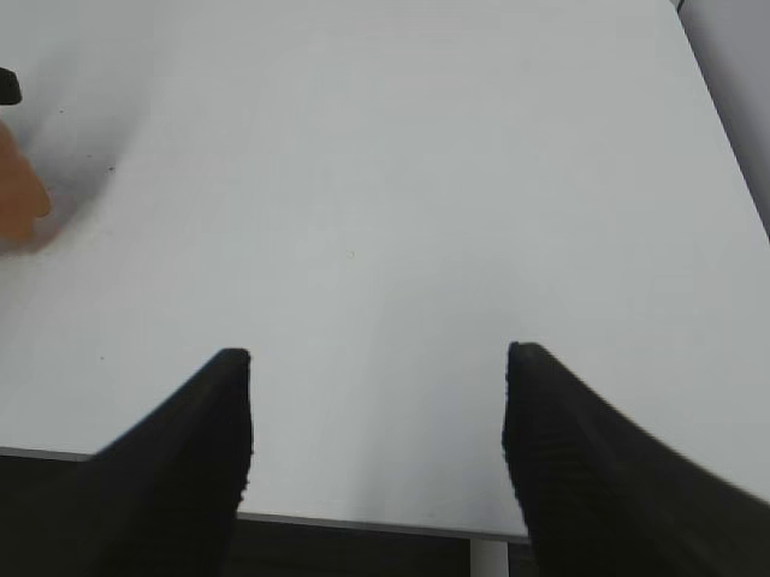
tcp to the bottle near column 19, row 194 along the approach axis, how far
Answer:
28.1 cm
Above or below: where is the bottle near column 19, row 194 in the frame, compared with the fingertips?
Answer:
above
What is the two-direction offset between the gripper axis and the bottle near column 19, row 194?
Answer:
left 23.2 cm / down 4.5 cm
